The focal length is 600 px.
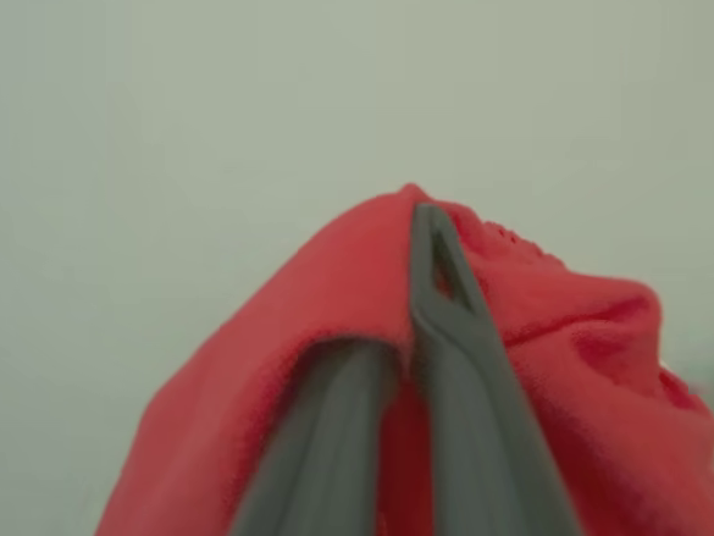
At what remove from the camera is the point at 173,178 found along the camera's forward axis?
55.6 cm

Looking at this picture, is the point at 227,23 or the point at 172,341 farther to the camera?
the point at 172,341

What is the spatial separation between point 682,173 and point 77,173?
1.880 feet

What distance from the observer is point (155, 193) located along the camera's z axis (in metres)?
0.561

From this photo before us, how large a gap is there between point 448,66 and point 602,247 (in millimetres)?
246

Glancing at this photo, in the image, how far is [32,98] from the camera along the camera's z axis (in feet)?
1.676

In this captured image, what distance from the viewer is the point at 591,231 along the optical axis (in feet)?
1.950

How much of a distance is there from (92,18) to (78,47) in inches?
1.07

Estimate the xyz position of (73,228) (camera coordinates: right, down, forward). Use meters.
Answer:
(-0.265, -0.036, 0.573)

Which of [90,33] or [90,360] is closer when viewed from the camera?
[90,33]

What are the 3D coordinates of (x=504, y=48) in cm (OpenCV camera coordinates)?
(13.1, -19.1, 50.7)

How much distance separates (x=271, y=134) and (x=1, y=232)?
0.273 metres

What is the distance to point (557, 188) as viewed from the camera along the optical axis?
0.574 meters

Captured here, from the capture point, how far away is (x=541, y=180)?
0.569m

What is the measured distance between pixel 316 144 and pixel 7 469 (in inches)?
19.21

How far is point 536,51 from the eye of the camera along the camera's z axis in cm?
50.9

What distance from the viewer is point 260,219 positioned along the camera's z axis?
57.9 centimetres

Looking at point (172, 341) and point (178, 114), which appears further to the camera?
point (172, 341)

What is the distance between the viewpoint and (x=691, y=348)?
0.650 metres

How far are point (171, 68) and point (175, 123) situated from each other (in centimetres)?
4.9

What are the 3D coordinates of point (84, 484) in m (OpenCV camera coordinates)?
(-0.304, 0.242, 0.706)
